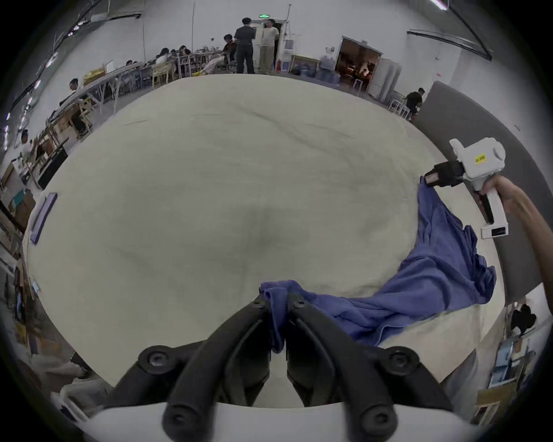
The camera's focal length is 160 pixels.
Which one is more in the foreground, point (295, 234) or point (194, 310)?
Point (194, 310)
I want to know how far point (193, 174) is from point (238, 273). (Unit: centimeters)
17.6 cm
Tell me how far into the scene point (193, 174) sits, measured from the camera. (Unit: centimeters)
23.6 cm
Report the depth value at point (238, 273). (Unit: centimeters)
16.7 cm
